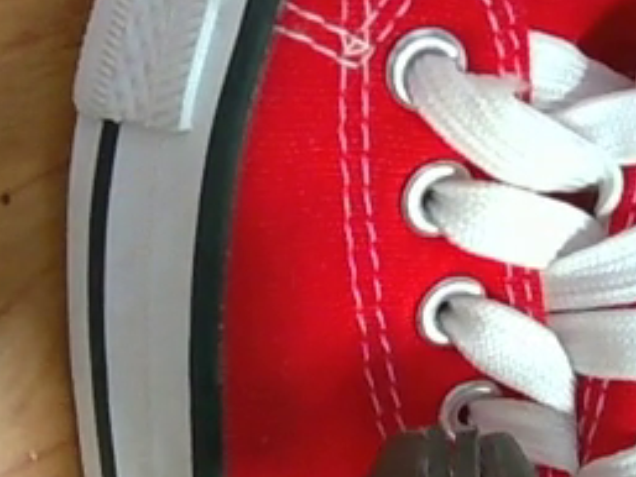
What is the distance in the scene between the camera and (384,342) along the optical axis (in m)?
0.120

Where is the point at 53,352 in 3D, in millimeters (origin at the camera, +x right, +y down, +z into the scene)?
(-32, 14, 125)

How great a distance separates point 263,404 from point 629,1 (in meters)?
0.073

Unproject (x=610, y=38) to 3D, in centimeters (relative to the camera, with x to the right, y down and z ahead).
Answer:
(4.1, -2.8, 13.2)

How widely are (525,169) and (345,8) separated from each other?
29 mm

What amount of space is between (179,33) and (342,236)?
0.029 m

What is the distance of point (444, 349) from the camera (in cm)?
12.5

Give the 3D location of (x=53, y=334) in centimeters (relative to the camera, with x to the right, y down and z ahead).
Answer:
(-3.2, 1.1, 12.5)

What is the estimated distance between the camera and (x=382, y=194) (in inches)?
4.49

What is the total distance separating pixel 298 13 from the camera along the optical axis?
0.336ft

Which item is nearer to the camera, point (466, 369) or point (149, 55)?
point (149, 55)

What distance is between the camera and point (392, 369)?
0.401 feet

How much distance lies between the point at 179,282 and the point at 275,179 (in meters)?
0.015

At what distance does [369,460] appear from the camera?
0.401ft

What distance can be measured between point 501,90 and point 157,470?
2.25 inches

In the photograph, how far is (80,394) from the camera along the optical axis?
4.81 inches

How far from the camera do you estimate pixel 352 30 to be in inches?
4.15

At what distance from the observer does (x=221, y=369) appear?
10.8cm

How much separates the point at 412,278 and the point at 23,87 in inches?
2.02

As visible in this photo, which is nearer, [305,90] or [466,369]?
[305,90]
